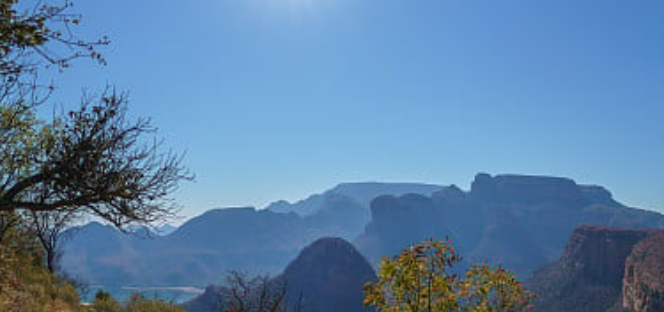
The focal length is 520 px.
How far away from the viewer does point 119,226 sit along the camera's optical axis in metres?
9.29

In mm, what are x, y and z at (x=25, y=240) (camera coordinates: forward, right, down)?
(20390, -10462, 3160)

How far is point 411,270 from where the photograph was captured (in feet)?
23.5

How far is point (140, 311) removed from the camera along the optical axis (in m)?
16.2

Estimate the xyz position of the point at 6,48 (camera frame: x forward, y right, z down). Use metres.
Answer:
(8.16, -4.23, -1.35)

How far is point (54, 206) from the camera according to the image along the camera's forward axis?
27.5ft

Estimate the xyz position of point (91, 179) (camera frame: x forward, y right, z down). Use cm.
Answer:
(884, -356, 45)

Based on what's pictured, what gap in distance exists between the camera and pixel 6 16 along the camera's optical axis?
26.2 ft

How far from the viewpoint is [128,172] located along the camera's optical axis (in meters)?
9.03

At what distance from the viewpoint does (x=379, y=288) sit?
24.1 feet

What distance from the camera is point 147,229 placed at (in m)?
9.33

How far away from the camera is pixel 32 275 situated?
51.4 ft
